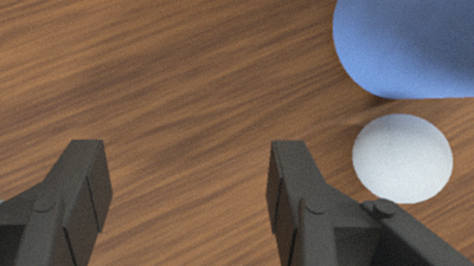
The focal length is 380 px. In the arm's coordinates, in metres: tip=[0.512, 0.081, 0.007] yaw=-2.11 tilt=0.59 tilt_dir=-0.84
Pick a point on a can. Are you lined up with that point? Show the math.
Can: at (449, 6)
Spot straight below the gripper: (167, 145)
Gap right in the image: about 0.085 m
Gap up in the image: about 0.052 m
Image right, in the arm's axes = (cos(yaw), sin(yaw)) = (cos(-2.11), sin(-2.11)) = (-0.513, -0.858)
Image up, in the arm's axes = (-sin(yaw), cos(yaw)) = (0.858, -0.513)
Move = gap right * image right + gap up * image up = 0.085 * (-0.513, -0.858) + 0.052 * (0.858, -0.513) = (0.001, -0.100) m
Goal = tip + move = (0.512, 0.081) + (0.001, -0.100) = (0.513, -0.019) m
Distance to move = sqrt(0.001^2 + (-0.100)^2) = 0.100 m
Lined up (within 0.02 m)? 0.100 >= 0.02, so no
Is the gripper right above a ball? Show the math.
Ball: at (402, 159)
Spot straight below the gripper: (167, 145)
Gap right in the image: about 0.098 m
Gap up in the image: about -0.003 m
Image right, in the arm's axes = (cos(yaw), sin(yaw)) = (cos(-2.11), sin(-2.11)) = (-0.513, -0.858)
Image up, in the arm's axes = (-sin(yaw), cos(yaw)) = (0.858, -0.513)
Move = gap right * image right + gap up * image up = 0.098 * (-0.513, -0.858) + (-0.003) * (0.858, -0.513) = (-0.053, -0.083) m
Goal = tip + move = (0.512, 0.081) + (-0.053, -0.083) = (0.459, -0.002) m
Distance to move = sqrt((-0.053)^2 + (-0.083)^2) = 0.098 m
Lined up (within 0.02 m)? 0.098 >= 0.02, so no
